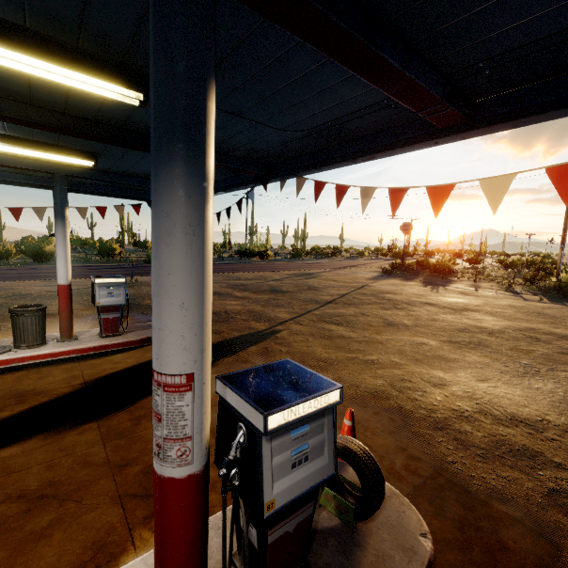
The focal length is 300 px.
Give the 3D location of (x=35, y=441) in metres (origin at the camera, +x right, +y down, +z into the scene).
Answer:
(-3.29, 2.08, 4.01)

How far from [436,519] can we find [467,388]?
3.67 m

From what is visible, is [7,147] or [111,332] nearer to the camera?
[7,147]

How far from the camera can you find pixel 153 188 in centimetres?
132

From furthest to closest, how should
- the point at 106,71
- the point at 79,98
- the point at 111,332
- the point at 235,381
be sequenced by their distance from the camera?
the point at 111,332, the point at 79,98, the point at 106,71, the point at 235,381

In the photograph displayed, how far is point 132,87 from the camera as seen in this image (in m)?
2.98

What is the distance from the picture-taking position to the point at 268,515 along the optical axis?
185 cm

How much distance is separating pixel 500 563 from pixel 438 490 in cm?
81

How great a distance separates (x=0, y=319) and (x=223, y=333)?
6.73 meters

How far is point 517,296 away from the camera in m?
17.6

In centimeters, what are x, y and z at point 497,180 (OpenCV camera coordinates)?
(207, -101, 290)

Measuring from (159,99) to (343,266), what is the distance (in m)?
31.1

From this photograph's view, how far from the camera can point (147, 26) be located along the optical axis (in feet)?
7.49

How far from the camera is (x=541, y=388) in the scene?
620 centimetres

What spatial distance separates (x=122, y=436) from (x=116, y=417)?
0.50m

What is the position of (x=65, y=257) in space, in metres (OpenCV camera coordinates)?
(-5.12, -0.63, 7.10)

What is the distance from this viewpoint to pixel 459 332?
10.0m

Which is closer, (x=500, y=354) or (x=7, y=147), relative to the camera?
(x=7, y=147)

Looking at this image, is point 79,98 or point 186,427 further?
point 79,98

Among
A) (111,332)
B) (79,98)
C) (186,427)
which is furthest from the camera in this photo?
(111,332)

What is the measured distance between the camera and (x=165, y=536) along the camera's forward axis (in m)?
1.50

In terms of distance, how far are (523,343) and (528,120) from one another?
28.3 ft

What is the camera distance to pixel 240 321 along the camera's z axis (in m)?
10.5
